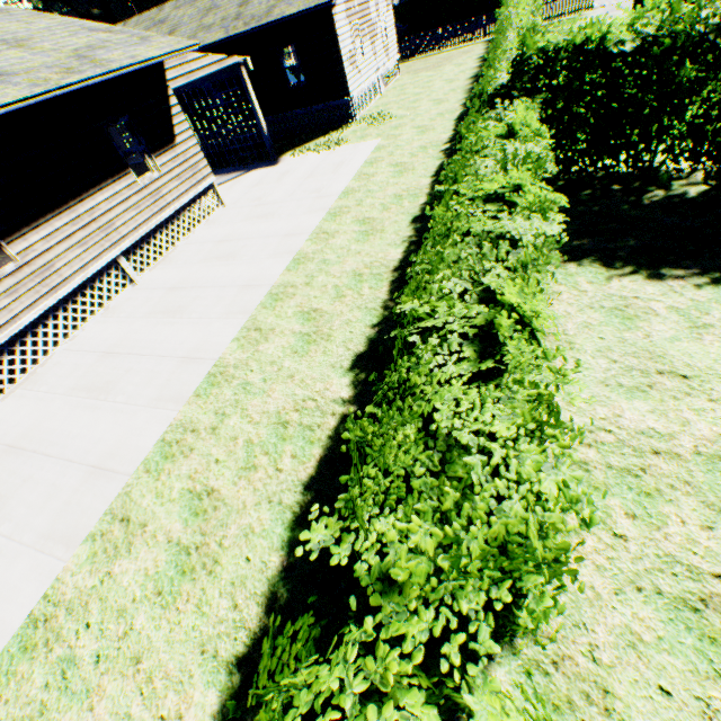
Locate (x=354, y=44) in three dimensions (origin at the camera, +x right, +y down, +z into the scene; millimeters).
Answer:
(-302, -15381, 17547)

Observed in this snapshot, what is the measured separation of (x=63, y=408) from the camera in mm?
7305

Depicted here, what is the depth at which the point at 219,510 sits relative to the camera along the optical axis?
4844 mm

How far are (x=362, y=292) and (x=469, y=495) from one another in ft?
19.3

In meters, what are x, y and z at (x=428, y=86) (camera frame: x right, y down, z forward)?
(3.80, -15.28, 20.08)

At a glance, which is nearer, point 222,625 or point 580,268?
point 222,625

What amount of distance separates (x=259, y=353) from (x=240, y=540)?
3.51 meters

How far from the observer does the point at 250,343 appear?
732 cm

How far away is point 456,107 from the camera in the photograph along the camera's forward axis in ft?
51.5

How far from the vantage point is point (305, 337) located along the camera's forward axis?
7012 mm

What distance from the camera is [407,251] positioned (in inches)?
328

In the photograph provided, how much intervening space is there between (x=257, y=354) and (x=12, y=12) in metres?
14.3

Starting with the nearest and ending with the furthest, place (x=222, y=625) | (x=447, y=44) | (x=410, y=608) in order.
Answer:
(x=410, y=608) → (x=222, y=625) → (x=447, y=44)

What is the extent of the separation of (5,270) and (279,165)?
11475 millimetres

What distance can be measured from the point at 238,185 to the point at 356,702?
1737cm

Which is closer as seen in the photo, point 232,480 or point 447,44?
point 232,480

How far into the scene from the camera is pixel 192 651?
149 inches

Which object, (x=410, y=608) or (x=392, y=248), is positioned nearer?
(x=410, y=608)

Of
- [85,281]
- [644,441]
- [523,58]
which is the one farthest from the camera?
[85,281]

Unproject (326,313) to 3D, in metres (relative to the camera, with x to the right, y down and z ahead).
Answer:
(-0.71, -0.96, 7.40)

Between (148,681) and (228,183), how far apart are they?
17179 millimetres

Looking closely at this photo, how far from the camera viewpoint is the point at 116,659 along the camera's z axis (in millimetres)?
3896

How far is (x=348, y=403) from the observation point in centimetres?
559
